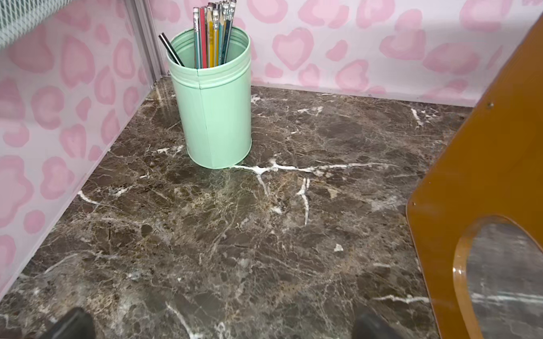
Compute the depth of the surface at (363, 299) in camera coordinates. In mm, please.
302
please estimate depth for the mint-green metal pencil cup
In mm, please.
312
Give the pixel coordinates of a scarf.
Not in frame
